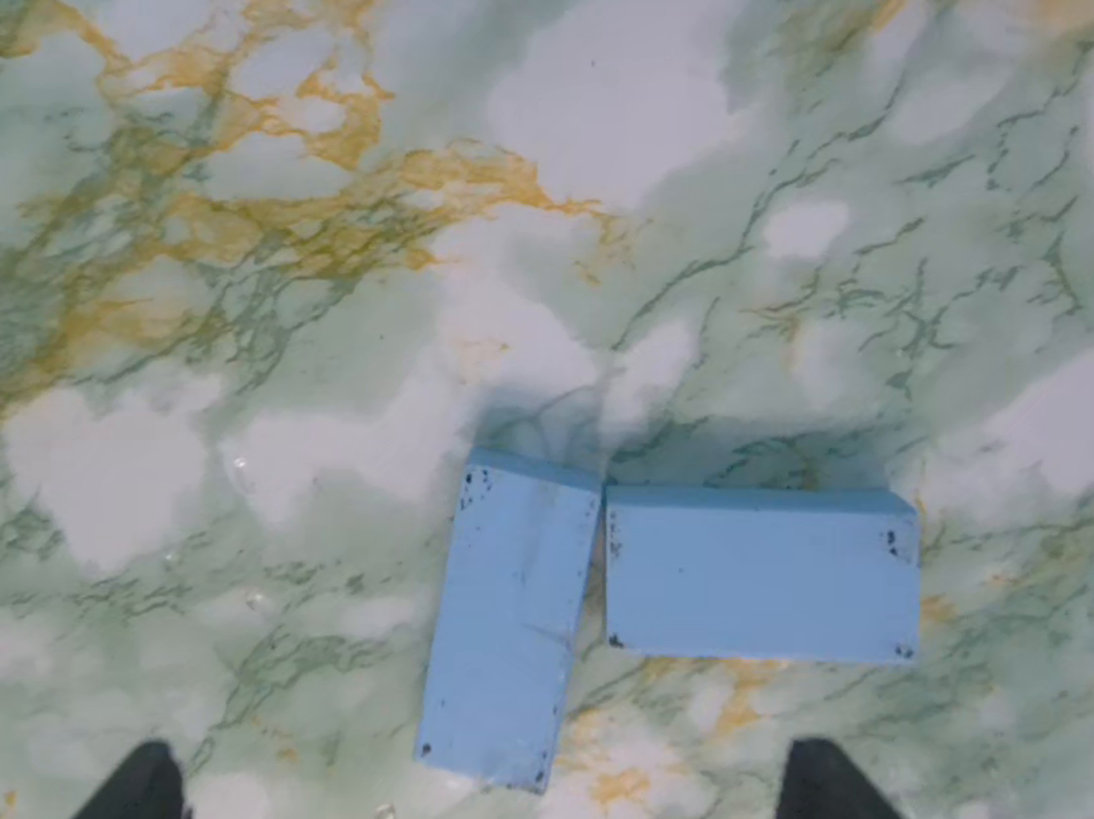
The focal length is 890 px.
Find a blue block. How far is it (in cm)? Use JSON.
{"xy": [787, 575], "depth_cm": 17.6}
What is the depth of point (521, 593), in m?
0.18
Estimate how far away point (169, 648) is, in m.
0.20
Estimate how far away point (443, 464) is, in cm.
19.7
